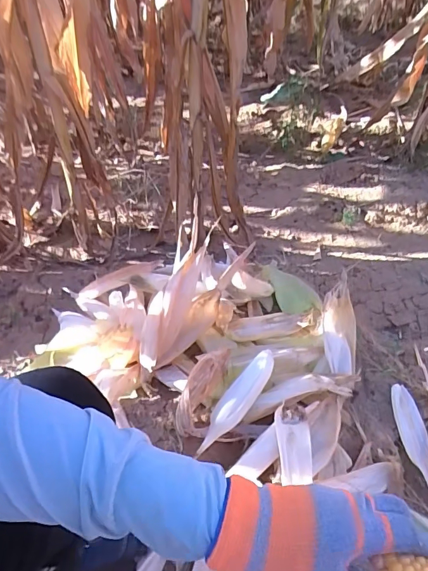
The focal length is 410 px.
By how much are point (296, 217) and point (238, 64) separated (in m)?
0.538

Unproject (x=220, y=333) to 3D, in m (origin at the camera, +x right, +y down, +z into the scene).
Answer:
(0.013, 0.103, 0.863)

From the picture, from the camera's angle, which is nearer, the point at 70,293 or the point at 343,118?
the point at 70,293

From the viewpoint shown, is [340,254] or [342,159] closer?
[340,254]

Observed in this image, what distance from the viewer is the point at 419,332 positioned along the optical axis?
0.992 meters

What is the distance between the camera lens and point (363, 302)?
1.041 m

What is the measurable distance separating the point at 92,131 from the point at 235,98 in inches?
23.89

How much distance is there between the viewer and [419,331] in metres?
0.994

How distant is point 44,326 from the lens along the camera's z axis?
0.944 m

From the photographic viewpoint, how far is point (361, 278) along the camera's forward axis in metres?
1.086

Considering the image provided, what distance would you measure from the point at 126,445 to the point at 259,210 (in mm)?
1082

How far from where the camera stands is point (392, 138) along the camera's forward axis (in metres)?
1.518

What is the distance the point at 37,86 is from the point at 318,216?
0.879 m

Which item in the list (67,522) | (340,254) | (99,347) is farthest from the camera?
(340,254)

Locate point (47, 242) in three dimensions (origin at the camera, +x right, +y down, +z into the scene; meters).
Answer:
(-0.464, -0.120, 1.154)

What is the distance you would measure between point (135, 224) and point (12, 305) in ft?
1.344

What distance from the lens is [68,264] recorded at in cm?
110.3

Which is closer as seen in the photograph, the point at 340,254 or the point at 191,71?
the point at 191,71

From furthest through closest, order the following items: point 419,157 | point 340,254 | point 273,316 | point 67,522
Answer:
point 419,157, point 340,254, point 273,316, point 67,522

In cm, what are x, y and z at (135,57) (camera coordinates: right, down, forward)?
(-27.5, -79.3, 147.2)

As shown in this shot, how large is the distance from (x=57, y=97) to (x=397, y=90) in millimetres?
1208

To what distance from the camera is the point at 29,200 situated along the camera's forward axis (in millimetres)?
1254

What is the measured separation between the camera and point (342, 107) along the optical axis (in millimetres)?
1541
